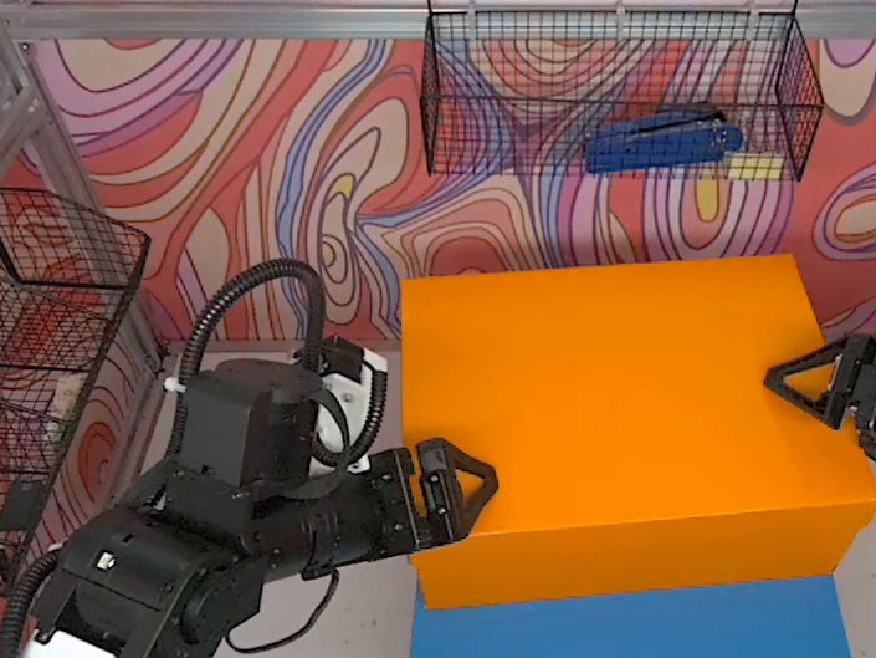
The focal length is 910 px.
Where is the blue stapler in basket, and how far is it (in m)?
(712, 137), 0.879 m
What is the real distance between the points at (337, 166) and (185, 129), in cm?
16.9
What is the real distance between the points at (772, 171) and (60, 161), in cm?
77.4
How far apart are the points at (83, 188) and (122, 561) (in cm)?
77.9
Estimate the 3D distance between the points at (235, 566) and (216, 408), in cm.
8.0
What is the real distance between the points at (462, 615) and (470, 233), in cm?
57.0
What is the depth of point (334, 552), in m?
0.536
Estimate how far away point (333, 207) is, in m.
1.107
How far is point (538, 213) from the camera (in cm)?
111.8
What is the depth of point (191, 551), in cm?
43.8
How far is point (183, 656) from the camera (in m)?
0.436
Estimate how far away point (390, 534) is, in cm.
57.0
